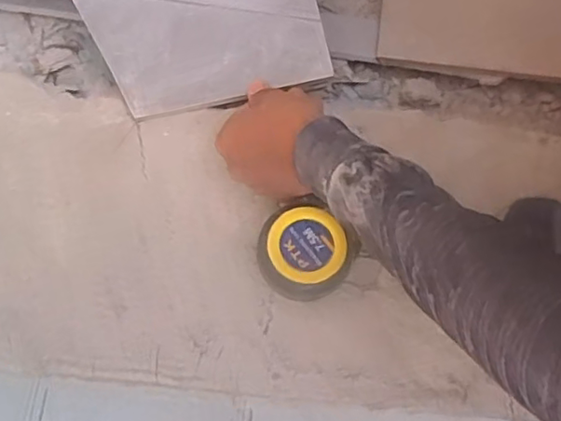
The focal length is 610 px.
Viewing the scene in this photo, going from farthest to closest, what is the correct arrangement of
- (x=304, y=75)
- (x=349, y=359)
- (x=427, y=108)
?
(x=427, y=108) > (x=304, y=75) > (x=349, y=359)

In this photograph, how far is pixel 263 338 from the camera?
1.510 feet

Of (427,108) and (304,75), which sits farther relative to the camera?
(427,108)

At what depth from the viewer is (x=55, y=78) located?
58.5 cm

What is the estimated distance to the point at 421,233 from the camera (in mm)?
320

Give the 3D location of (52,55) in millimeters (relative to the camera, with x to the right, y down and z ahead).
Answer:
(-223, -152, 593)

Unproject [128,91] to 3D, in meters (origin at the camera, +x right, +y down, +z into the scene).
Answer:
(-0.129, -0.101, 0.513)

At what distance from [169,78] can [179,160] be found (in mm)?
73

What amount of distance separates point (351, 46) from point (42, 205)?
0.32 metres

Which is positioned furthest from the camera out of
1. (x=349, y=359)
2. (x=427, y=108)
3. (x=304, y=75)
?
(x=427, y=108)

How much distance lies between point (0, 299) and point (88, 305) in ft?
0.23

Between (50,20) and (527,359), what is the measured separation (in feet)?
1.80

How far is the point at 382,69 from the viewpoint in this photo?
59.3cm

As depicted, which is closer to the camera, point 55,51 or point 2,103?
point 2,103

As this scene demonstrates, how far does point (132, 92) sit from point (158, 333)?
0.20 meters

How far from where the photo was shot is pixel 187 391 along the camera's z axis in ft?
1.46

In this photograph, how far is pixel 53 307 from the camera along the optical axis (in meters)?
0.47

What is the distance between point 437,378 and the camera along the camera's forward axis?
1.490ft

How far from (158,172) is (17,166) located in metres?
0.12

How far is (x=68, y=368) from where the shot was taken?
45.0 cm

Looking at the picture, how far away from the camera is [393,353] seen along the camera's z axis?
0.46m

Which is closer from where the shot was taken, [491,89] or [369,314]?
[369,314]

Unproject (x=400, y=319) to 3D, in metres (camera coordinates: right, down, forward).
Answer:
(0.092, 0.084, 0.463)
